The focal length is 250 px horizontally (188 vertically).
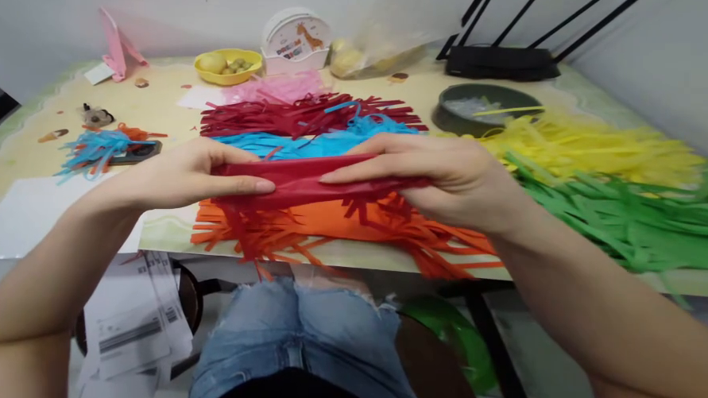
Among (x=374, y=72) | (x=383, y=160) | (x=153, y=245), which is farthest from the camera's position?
(x=374, y=72)

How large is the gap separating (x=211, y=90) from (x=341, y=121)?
348mm

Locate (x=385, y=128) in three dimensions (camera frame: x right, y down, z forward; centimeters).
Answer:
(5.7, -17.5, 53.3)

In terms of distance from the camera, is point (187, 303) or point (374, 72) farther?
point (374, 72)

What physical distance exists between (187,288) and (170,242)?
324 millimetres

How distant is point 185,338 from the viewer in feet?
1.651

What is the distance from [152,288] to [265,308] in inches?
12.22

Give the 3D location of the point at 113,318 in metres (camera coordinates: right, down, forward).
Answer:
(-0.520, 0.386, 0.457)

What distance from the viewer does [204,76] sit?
550mm

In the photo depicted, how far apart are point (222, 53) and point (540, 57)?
76.5 centimetres

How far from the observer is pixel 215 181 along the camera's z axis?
0.156m

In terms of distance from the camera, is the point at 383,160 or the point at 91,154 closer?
the point at 383,160

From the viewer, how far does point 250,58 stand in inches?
24.14

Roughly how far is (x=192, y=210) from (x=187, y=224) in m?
0.036

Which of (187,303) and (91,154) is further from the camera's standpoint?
(187,303)

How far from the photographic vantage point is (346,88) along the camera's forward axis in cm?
66.1

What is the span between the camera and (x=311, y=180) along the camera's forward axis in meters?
0.198

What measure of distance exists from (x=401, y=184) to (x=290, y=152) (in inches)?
12.62

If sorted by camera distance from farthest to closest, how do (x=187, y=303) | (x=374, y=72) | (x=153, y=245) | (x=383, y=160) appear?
(x=374, y=72) → (x=187, y=303) → (x=153, y=245) → (x=383, y=160)

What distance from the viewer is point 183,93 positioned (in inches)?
21.11

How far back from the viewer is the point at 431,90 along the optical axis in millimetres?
726

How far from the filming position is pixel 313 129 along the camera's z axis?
536 millimetres

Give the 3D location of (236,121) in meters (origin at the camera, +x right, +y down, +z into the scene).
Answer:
(-0.224, -0.214, 0.473)
